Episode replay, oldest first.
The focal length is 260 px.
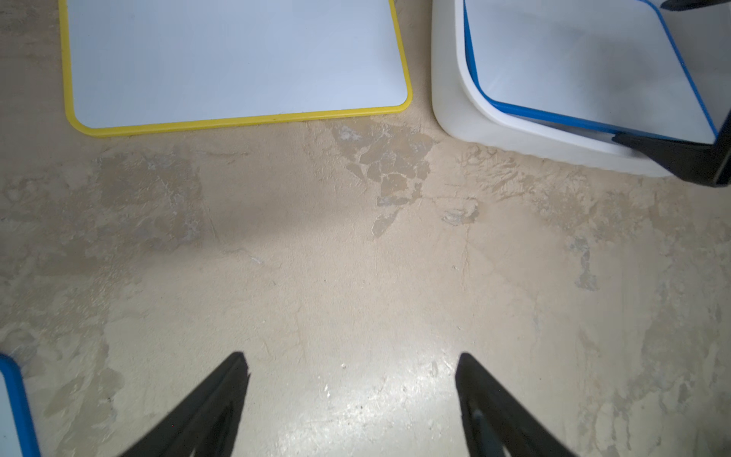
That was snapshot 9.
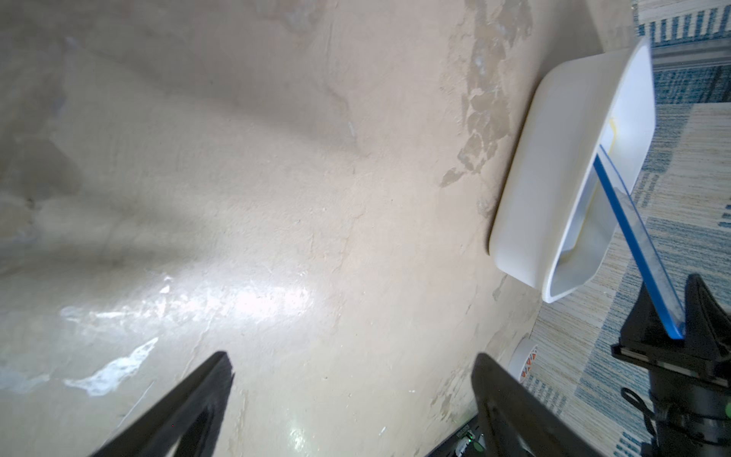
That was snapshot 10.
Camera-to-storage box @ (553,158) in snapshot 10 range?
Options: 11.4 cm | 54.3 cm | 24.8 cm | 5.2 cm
24.8 cm
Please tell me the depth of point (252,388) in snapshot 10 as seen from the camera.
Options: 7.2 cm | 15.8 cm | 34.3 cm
15.8 cm
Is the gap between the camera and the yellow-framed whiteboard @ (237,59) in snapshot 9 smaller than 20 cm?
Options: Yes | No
No
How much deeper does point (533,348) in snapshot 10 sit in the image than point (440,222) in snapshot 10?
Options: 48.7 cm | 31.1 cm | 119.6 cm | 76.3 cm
31.1 cm
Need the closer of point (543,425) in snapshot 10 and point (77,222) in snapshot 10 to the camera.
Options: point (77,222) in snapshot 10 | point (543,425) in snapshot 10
point (543,425) in snapshot 10
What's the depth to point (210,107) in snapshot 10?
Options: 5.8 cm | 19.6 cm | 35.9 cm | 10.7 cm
10.7 cm
